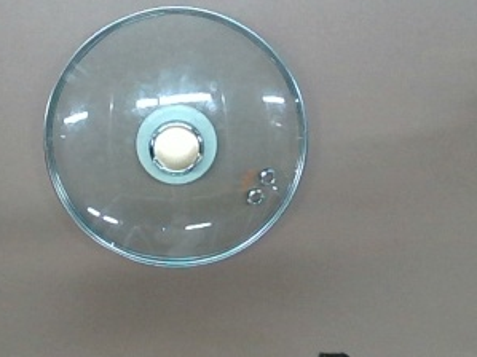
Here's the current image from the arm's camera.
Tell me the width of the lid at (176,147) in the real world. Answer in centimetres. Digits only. 23.9
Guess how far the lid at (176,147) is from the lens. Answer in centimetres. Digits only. 50.7
